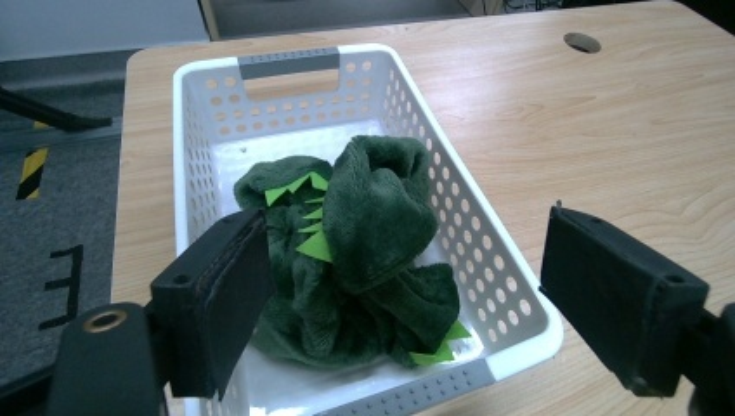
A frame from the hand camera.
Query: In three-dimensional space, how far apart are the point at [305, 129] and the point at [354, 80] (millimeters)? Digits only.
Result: 63
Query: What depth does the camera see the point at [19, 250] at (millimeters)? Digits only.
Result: 896
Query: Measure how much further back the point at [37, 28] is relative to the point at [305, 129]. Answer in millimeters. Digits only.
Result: 789
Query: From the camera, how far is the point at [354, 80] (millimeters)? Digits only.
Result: 326
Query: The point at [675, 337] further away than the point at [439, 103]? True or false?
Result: false
